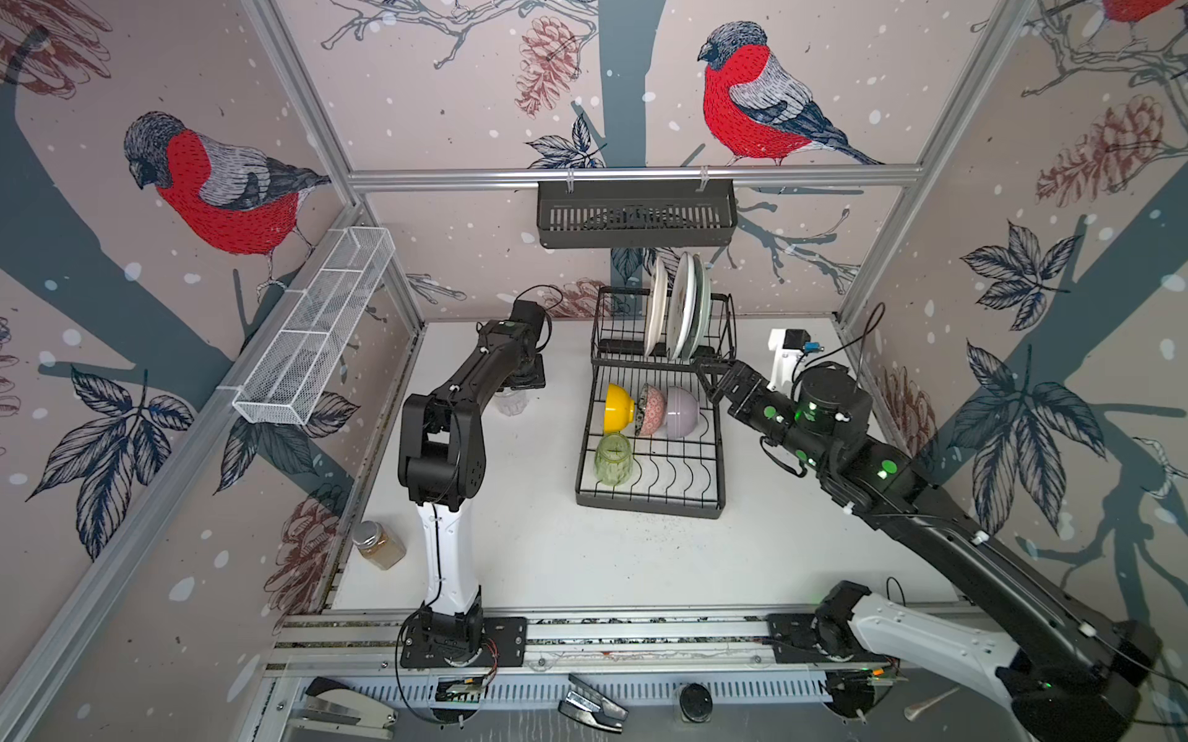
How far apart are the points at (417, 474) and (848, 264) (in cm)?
110.3
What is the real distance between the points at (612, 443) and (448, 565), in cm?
34.8
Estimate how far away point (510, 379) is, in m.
0.88
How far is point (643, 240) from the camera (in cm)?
92.3
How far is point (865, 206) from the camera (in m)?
1.02
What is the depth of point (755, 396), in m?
0.58
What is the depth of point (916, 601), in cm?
69.1
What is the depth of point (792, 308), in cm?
126.0
